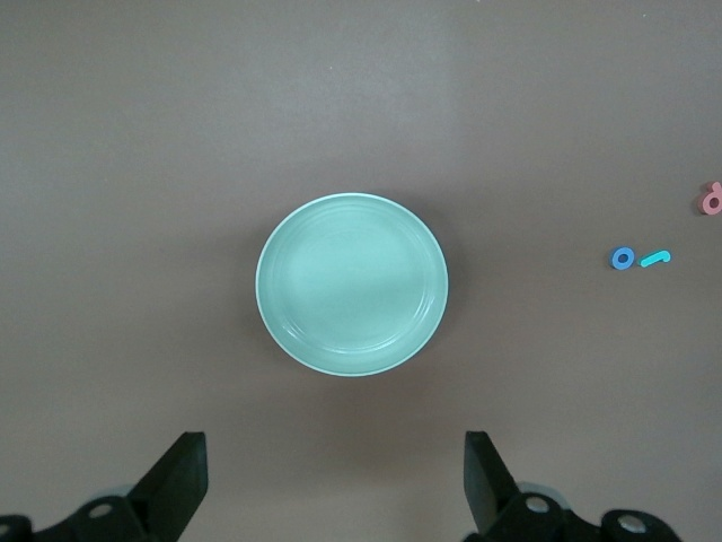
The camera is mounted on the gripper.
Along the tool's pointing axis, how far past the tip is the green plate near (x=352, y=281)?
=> 311 mm
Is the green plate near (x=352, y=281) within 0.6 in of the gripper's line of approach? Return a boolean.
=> false
